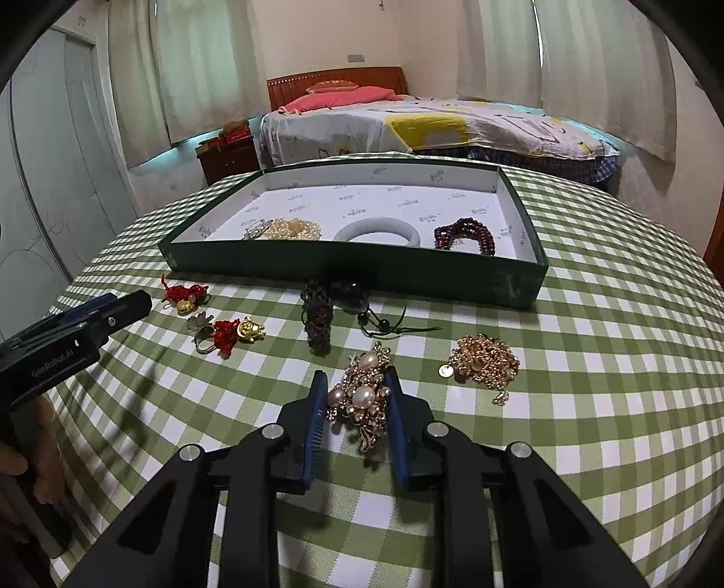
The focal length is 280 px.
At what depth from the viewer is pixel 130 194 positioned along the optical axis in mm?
1738

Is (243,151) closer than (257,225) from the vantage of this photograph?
No

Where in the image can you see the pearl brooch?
(363, 398)

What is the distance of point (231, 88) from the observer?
1.603 metres

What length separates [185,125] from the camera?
1.601 metres

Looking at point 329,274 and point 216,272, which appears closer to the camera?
point 329,274

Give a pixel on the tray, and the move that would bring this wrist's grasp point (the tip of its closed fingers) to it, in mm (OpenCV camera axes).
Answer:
[353,275], offset (-1, -59, 50)

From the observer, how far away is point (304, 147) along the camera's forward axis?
1014mm

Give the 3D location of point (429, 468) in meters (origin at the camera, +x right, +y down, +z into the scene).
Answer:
(0.021, 0.043, 0.064)

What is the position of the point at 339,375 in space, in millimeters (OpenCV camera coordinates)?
(-7, 33, 140)

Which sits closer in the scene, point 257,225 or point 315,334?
point 315,334

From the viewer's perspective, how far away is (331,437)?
0.115 metres

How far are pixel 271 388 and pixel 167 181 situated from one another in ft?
8.860

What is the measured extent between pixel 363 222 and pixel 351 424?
174mm

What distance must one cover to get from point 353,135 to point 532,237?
2.031ft

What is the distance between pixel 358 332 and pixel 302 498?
95 mm

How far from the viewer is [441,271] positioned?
0.154 meters

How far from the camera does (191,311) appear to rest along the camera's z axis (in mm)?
197

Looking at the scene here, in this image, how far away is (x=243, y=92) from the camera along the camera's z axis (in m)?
1.659
